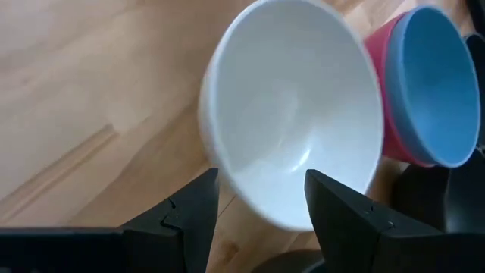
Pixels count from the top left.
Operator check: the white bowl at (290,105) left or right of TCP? right
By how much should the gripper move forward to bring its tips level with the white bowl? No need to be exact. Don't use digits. one hundred twenty-six millimetres
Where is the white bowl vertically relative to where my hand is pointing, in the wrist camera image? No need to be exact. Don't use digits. seven millimetres up
